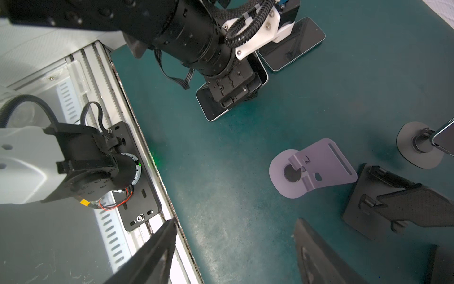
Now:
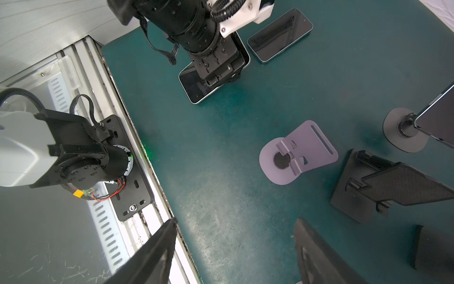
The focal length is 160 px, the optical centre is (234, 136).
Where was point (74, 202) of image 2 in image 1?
[81, 209]
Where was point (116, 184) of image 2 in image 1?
[123, 193]
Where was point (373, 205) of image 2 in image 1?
[388, 223]
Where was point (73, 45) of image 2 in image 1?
[82, 50]
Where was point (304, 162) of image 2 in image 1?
[318, 178]
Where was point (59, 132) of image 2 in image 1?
[69, 145]
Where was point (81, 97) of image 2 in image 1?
[91, 105]
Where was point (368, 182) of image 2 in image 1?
[384, 201]
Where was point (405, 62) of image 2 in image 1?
[420, 75]
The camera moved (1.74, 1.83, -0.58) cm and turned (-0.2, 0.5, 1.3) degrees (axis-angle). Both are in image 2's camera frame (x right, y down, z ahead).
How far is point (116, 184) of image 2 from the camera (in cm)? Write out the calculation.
Same point in image 1: (123, 193)
Lens distortion: small
Corrected for the turn = (123, 193) rotated by (0.2, -0.5, -1.3) degrees = (122, 195)
Parallax in y = 195 - 184 = 11 px
Pixels from centre = 195 - 136 = 59 px
Depth = (focal length * move down - pixels from centre * move ahead) / parallax = (160 * 1.83 - 59 * (-0.58)) / 11 = (292.8 - (-34.22)) / 11 = 327.02 / 11 = 29.7 cm
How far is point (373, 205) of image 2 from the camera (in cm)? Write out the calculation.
Same point in image 1: (388, 223)
Lens distortion: small, but non-square pixels can throw off triangulation
Depth ≈ 28.7 cm
